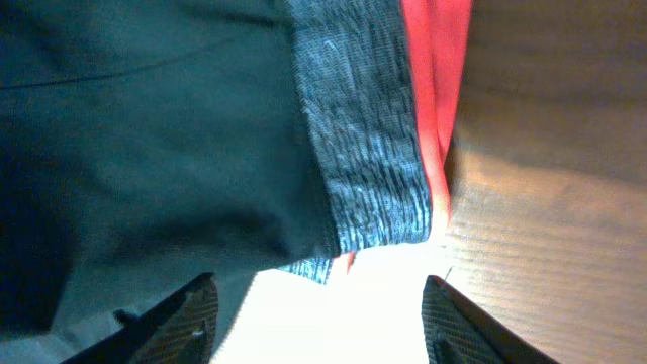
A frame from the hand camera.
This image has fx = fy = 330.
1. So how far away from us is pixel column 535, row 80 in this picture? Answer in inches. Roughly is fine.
5 in
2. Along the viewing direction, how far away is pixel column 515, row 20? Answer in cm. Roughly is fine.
12 cm
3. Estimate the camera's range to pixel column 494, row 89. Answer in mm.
131 mm
